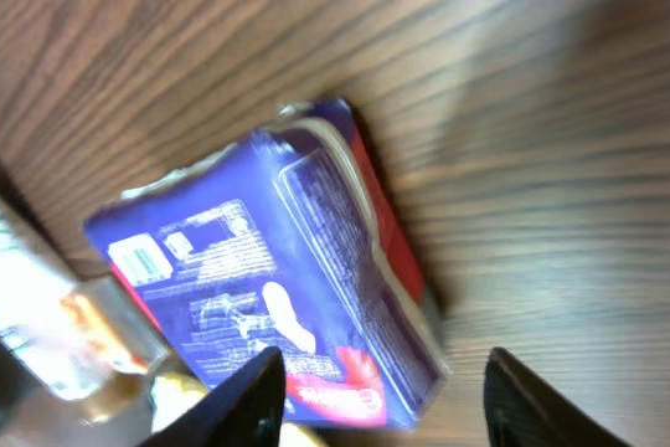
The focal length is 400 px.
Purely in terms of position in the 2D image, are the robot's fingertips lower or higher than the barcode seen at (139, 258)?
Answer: Lower
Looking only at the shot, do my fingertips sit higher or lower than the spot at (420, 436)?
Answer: Higher
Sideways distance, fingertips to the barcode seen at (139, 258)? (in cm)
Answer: Left: 9.8 cm
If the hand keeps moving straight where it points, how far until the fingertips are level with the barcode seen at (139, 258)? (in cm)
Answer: 6.8 cm
